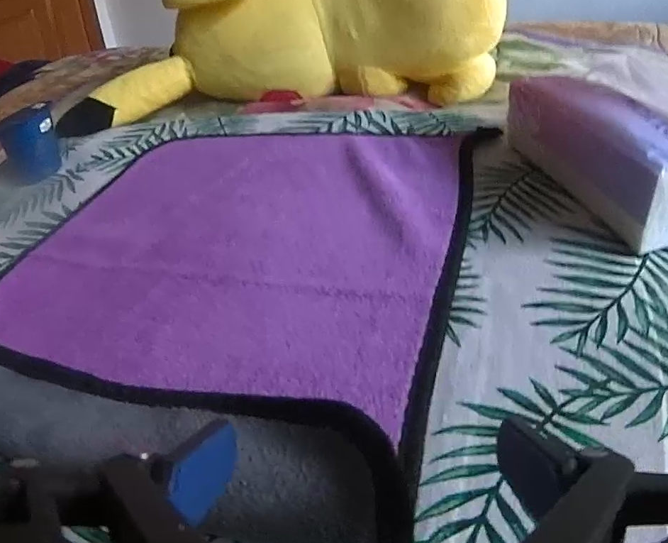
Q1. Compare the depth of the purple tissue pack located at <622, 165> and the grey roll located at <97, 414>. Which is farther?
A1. the purple tissue pack

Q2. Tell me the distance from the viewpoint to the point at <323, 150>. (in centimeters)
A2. approximately 39.6 cm

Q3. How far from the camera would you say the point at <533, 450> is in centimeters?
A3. approximately 10.2 cm

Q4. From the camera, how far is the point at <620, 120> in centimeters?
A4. approximately 26.5 cm

